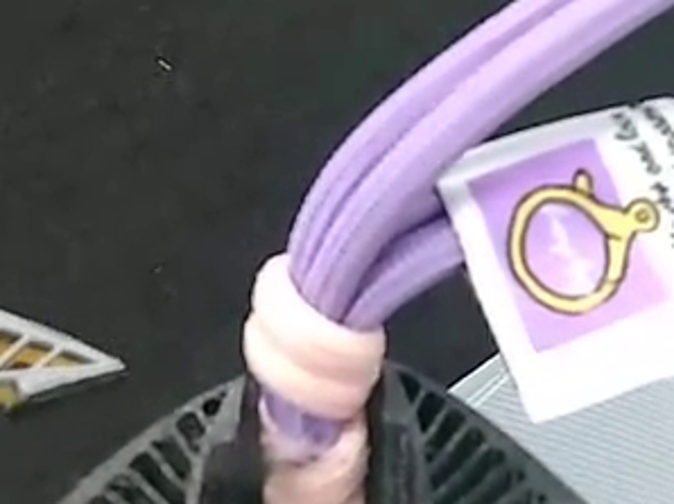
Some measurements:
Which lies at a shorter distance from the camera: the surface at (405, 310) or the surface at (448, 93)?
the surface at (448, 93)
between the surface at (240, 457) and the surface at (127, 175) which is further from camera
the surface at (127, 175)
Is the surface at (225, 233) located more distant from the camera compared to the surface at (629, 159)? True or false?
true
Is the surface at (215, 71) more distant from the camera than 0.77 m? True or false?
false
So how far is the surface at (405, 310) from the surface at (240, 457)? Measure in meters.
0.191 m
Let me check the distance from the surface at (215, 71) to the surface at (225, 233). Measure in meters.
0.061 m
